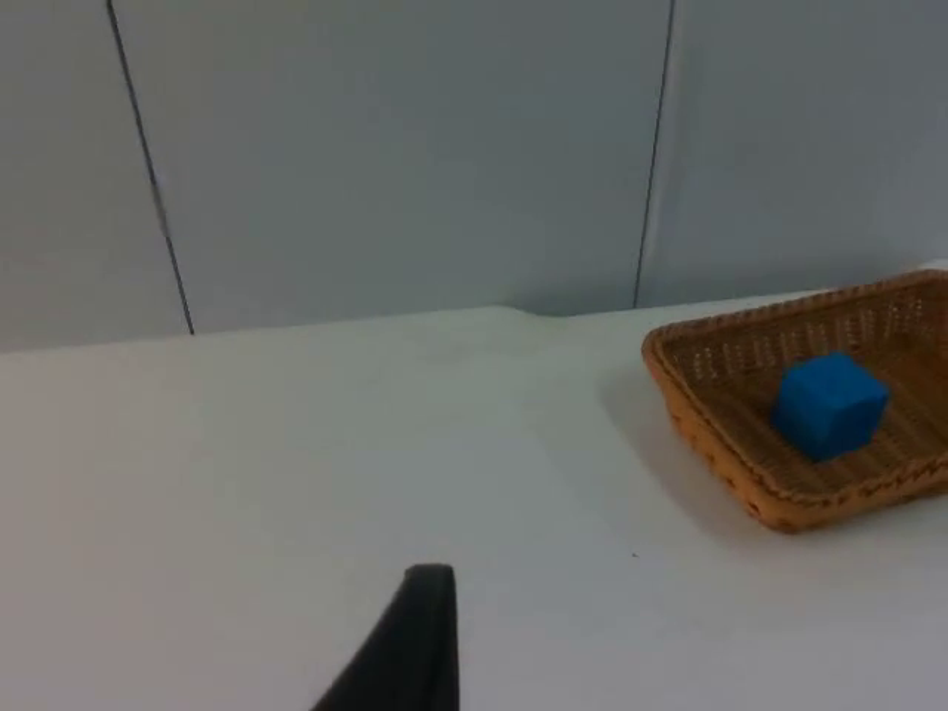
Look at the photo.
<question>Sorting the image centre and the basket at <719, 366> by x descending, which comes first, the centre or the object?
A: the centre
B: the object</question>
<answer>B</answer>
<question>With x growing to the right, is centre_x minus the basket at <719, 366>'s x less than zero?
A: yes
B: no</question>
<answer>A</answer>
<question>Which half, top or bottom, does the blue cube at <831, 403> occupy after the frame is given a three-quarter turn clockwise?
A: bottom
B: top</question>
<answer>B</answer>
